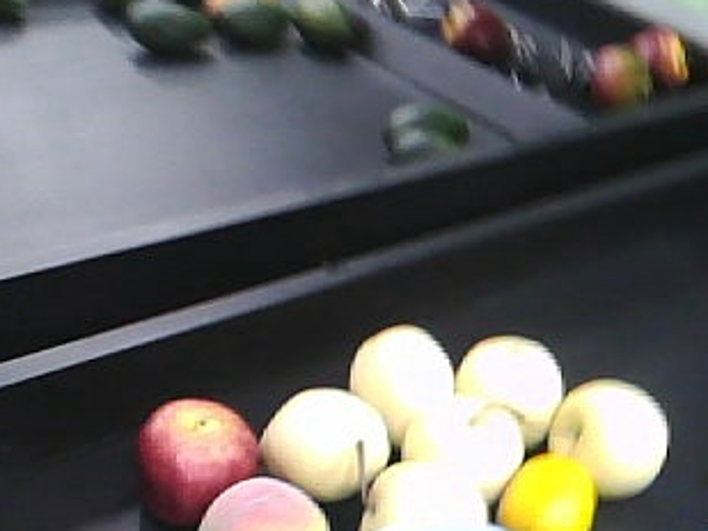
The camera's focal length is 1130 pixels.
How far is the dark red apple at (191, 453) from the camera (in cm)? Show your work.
Actual span ~ 8.1 cm
Edge pixels: (141, 494), (239, 415)
Span in pixels = sqrt((239 - 141)**2 + (494 - 415)**2) = 126 px
Distance = focal length * actual span / span in pixels = 1130 * 8.1 / 126 = 72.6 cm
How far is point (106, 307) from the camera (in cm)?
85.6
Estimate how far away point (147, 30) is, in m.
1.404
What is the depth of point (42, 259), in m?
0.818
